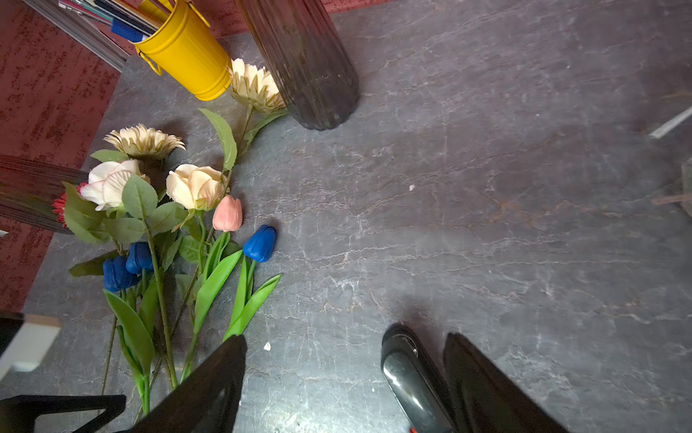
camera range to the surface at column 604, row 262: 214 mm
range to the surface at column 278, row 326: 287 mm
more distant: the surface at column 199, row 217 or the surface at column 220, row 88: The surface at column 220, row 88
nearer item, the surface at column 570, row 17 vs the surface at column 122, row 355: The surface at column 570, row 17
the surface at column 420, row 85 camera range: 315 mm
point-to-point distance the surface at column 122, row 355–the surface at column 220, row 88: 410 mm
